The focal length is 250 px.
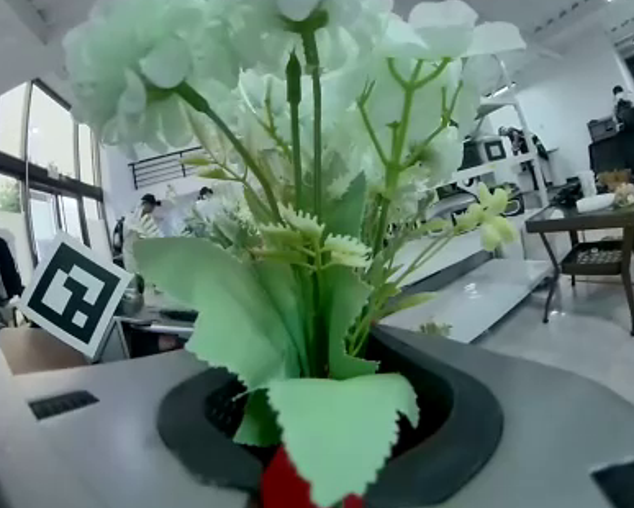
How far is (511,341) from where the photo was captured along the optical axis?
4.055 ft

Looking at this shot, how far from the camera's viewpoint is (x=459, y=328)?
1346 millimetres

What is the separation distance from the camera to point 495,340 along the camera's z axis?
4.313 feet

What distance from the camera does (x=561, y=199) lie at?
113.4 centimetres

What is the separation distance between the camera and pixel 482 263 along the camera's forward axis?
79.98 inches

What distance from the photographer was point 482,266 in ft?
6.48

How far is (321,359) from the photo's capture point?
0.329 ft
